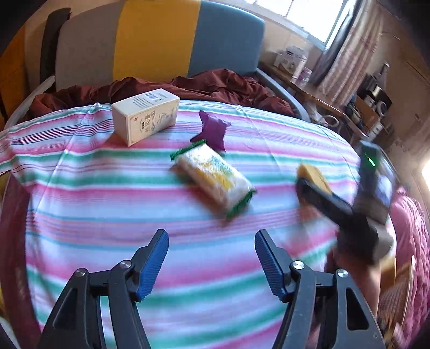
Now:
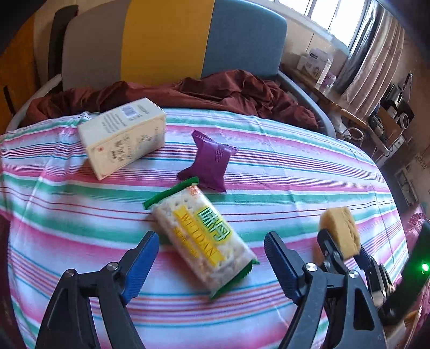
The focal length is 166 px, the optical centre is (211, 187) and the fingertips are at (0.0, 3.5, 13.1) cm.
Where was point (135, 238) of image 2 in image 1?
[166, 180]
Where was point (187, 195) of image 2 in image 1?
[201, 149]
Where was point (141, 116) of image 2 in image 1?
[162, 99]
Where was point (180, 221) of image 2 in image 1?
[199, 164]
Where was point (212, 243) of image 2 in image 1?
[223, 177]
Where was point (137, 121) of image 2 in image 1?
[161, 102]
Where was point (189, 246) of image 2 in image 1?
[208, 178]
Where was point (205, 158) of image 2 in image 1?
[210, 127]
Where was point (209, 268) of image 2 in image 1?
[224, 192]
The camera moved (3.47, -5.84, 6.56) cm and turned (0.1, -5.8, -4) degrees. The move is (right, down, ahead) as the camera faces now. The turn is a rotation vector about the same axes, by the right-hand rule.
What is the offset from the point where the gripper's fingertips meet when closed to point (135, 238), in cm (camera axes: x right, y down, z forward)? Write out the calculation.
In image 1: (166, 180)
Lens distortion: too large to triangulate
Depth ≈ 13.7 cm
Right of the camera ≈ -7.0 cm
Down from the camera ≈ 4.7 cm
From the fingertips = (right, down, depth) − fingertips = (-7.0, 4.7, 13.7) − (0.0, 3.5, 13.1) = (-7.0, 1.2, 0.6) cm
Is that point where the fingertips would close? no
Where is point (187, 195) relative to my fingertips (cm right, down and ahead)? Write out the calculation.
In image 1: (201, 149)
Lens distortion: small
Corrected for the turn = (201, 149) rotated by (-0.1, 5.8, 4) degrees = (220, 149)
Parallax in y = 149 − 195 = -46 px
Pixels from centre = 149 − 187 = -38 px
Depth = (focal length × move down − pixels from centre × move ahead) / parallax = (166 × (-5.84) − (-38) × 6.56) / (-46) = (-969.44 − (-249.28)) / (-46) = -720.16 / (-46) = 15.7 cm
Right of the camera = (x − centre x) × depth / focal length = (187 − 211) × 15.7 / 166 = -2.3 cm
Down from the camera = (y − centre y) × depth / focal length = (195 − 187) × 15.7 / 166 = 0.8 cm
From the fingertips = (right, down, depth) − fingertips = (-2.3, 0.8, 15.7) − (0.0, 3.5, 13.1) = (-2.3, -2.7, 2.6) cm
Is that point where the fingertips would close? no
